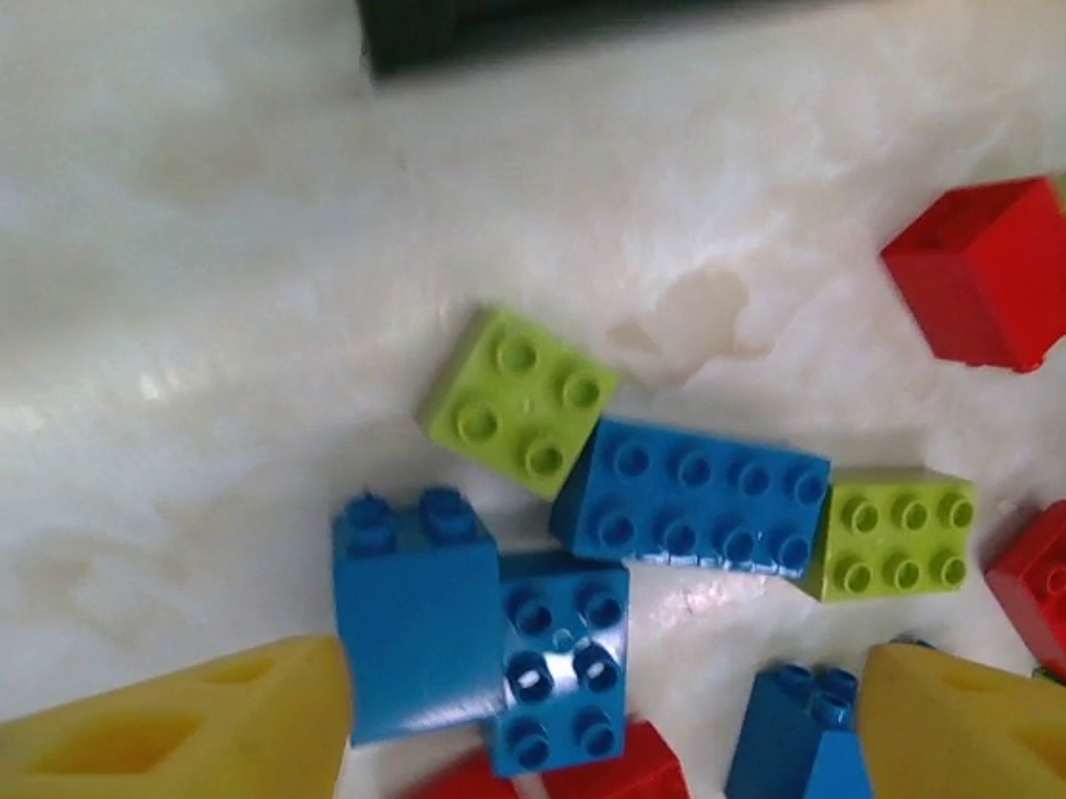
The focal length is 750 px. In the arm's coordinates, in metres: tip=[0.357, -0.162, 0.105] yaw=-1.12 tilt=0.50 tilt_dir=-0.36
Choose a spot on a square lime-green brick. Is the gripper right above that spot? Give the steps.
Square lime-green brick: at (516, 396)
Where the gripper would land: (492, 542)
Error right in the picture ≈ 0.008 m
Error up in the picture ≈ 0.028 m
Picture right, in the arm's axes = (cos(yaw), sin(yaw)) = (cos(-1.12), sin(-1.12)) = (0.436, -0.900)
Picture up, in the arm's axes = (-sin(yaw), cos(yaw)) = (0.900, 0.436)
Move = error right × picture right + error up × picture up = 0.008 × (0.436, -0.900) + 0.028 × (0.900, 0.436) = (0.029, 0.005) m
New position = tip + move = (0.357, -0.162) + (0.029, 0.005) = (0.386, -0.157) m
Distance to move = √(0.029² + 0.005²) = 0.029 m
Lined up (within 0.02 m)? 0.029 ≥ 0.02, so no
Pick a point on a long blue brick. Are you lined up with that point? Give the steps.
Long blue brick: at (692, 497)
Where the gripper would land: (492, 542)
Error right in the picture ≈ 0.050 m
Error up in the picture ≈ 0.003 m
Picture right, in the arm's axes = (cos(yaw), sin(yaw)) = (cos(-1.12), sin(-1.12)) = (0.436, -0.900)
Picture up, in the arm's axes = (-sin(yaw), cos(yaw)) = (0.900, 0.436)
Move = error right × picture right + error up × picture up = 0.050 × (0.436, -0.900) + 0.003 × (0.900, 0.436) = (0.025, -0.044) m
New position = tip + move = (0.357, -0.162) + (0.025, -0.044) = (0.382, -0.206) m
Distance to move = √(0.025² + (-0.044)²) = 0.051 m
Lined up (within 0.02 m)? 0.051 ≥ 0.02, so no
